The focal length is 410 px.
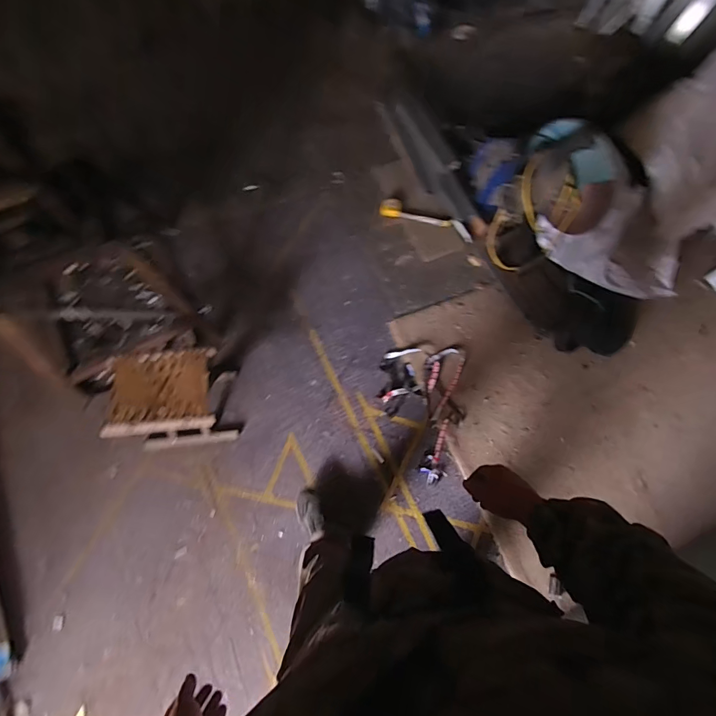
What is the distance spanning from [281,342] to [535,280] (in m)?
0.99

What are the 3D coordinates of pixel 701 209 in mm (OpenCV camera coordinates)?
(1364, -582, 1587)

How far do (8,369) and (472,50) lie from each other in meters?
2.34

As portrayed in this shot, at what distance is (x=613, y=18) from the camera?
81.92 inches

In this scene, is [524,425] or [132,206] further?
[132,206]

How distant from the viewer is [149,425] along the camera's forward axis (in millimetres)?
1203

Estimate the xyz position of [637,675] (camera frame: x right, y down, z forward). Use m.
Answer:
(0.139, 0.158, 0.186)

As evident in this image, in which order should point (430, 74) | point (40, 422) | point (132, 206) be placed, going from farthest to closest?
point (430, 74), point (132, 206), point (40, 422)

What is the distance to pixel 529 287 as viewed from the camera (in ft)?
5.11

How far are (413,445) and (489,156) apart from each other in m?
1.15

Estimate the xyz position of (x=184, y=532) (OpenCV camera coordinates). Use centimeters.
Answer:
(-54.5, 55.8, 131.5)

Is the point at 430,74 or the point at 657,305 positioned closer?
the point at 657,305

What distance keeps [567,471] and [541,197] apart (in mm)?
925

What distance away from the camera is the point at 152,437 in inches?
55.82

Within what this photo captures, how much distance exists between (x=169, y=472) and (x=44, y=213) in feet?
2.64

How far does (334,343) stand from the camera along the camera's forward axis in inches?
60.50

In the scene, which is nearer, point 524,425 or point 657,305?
point 524,425

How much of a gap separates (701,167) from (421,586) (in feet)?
6.30

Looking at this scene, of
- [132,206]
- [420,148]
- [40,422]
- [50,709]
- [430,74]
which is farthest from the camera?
[430,74]

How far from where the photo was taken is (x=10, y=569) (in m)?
1.28

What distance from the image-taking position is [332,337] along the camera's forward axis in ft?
5.06

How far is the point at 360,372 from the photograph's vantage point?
1.50 meters

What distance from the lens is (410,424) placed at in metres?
1.43
